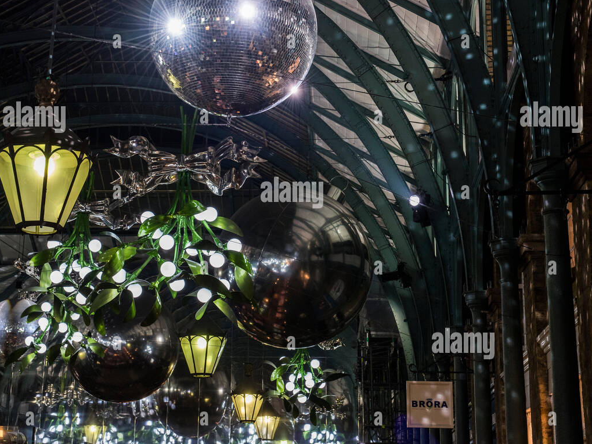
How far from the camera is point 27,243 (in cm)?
3037

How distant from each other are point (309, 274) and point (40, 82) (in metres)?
1.63

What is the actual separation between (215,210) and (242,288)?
38.5 inches

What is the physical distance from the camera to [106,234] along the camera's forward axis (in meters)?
6.16

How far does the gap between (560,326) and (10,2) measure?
13633mm

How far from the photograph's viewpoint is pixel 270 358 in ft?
98.6

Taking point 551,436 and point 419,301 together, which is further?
point 419,301

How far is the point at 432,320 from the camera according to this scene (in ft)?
57.6

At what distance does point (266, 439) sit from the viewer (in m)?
12.2

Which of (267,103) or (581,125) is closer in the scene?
(267,103)

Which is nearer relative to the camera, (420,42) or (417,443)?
(420,42)

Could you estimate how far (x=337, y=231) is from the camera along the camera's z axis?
4.13 metres

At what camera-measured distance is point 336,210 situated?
14.0 ft

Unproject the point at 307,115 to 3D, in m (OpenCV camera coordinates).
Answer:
(0.25, -2.31, 17.62)

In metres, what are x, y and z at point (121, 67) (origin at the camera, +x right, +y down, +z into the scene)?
(-4.34, -3.84, 20.08)

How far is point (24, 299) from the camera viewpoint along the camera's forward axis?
27.7 feet

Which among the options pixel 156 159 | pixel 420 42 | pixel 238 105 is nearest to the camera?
pixel 238 105

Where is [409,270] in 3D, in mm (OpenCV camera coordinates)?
(2460, 1045, 17609)

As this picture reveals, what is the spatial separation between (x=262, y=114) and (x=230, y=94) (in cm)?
1480

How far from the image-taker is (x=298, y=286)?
3938 millimetres

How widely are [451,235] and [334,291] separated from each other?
39.8 feet

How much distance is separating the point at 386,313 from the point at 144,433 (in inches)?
528

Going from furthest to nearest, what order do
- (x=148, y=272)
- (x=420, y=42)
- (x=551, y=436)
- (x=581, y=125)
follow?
(x=148, y=272) > (x=420, y=42) > (x=551, y=436) > (x=581, y=125)
